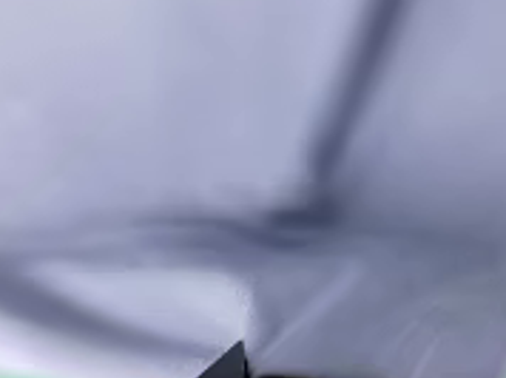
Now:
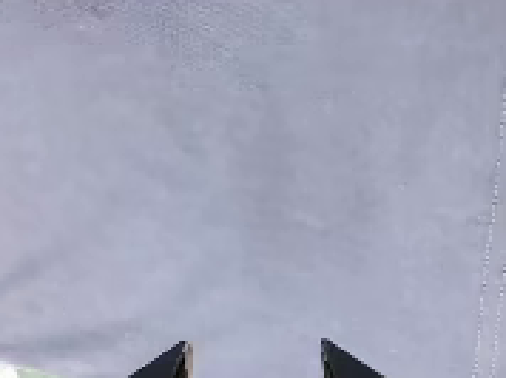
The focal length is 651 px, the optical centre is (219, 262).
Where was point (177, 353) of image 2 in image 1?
on the gripper
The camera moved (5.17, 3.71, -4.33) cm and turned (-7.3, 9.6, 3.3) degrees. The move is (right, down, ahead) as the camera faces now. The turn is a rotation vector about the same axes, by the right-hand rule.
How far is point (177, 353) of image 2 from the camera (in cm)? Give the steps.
Match in image 1: it moves with the camera, so can't triangulate
Depth ≈ 15.7 cm
